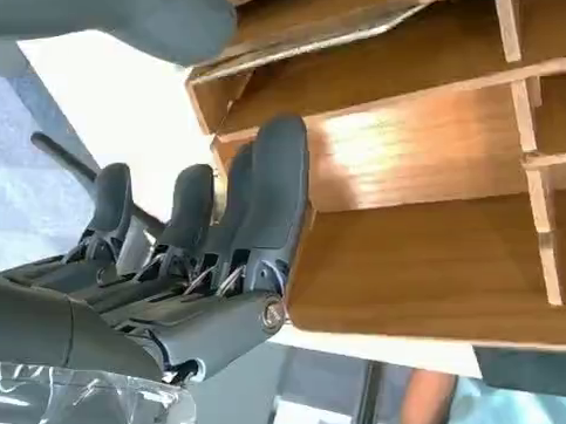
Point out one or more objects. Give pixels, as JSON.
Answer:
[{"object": "thin pale strip", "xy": [318, 35]}]

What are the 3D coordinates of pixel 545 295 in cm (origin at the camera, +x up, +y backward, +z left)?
(-2.8, -18.0, -8.7)

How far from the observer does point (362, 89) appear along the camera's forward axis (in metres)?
0.168

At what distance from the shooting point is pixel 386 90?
6.33 inches

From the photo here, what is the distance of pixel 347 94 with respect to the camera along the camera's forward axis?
17.0cm

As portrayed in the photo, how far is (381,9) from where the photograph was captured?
5.71 inches

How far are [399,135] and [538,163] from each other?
2.76 inches

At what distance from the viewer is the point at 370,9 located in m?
0.146

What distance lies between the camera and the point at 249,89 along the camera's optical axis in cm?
20.8

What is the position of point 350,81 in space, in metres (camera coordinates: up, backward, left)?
(0.045, -0.175, -0.023)

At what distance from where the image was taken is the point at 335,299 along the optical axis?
0.216 metres

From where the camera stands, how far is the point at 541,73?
139 mm
